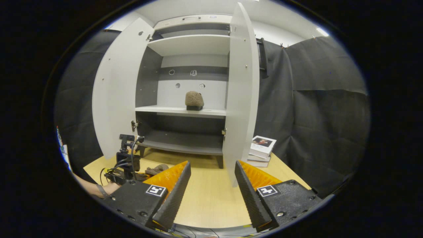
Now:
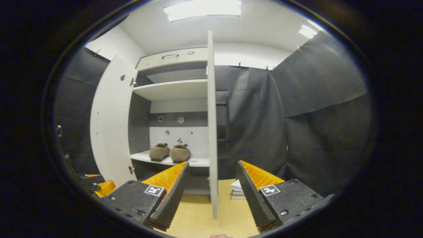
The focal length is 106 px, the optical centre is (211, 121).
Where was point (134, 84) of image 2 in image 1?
[150, 39]
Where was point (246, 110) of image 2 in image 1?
hidden
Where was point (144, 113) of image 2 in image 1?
[155, 66]
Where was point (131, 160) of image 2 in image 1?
[136, 113]
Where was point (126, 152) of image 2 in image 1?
[131, 104]
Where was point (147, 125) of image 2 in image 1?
[156, 79]
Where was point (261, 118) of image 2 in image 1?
[271, 86]
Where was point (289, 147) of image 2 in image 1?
[295, 120]
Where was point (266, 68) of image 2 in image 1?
[281, 44]
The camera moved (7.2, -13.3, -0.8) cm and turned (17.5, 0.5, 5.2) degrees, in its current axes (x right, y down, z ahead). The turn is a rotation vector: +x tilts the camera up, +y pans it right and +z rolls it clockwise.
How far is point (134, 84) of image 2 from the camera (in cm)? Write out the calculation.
In image 1: (150, 39)
Lens distortion: too large to triangulate
Depth: about 50.1 cm
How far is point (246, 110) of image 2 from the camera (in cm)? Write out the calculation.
In image 1: hidden, so can't triangulate
Depth: about 100.5 cm
